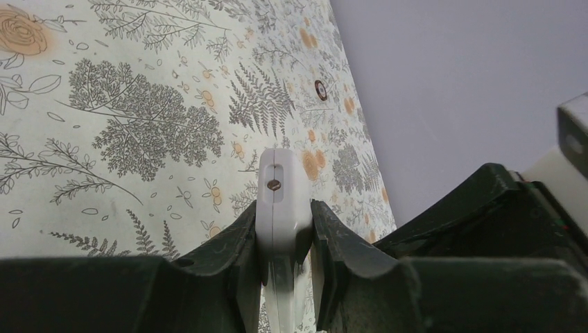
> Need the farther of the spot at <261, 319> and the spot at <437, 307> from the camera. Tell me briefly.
The spot at <261, 319> is the farther one.
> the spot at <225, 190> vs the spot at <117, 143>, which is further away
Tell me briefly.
Looks like the spot at <225, 190>.
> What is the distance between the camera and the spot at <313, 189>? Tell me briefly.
Somewhere near 427mm.
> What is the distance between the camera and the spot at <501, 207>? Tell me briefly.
I'd estimate 166mm.
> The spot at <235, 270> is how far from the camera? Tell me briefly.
About 68mm.
